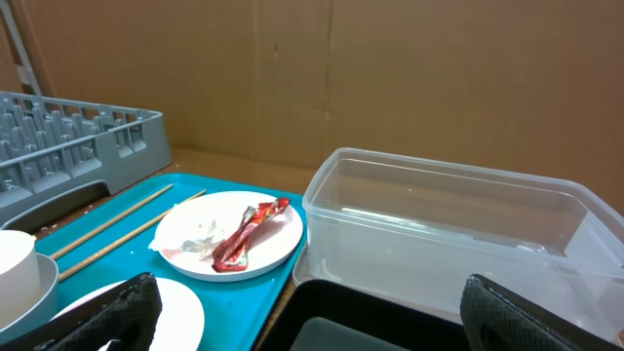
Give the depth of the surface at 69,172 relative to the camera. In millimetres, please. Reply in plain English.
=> 448 millimeters or so.
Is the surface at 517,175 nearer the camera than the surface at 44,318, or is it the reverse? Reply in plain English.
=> The nearer one is the surface at 44,318.
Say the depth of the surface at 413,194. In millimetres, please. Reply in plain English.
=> Estimated at 464 millimeters.
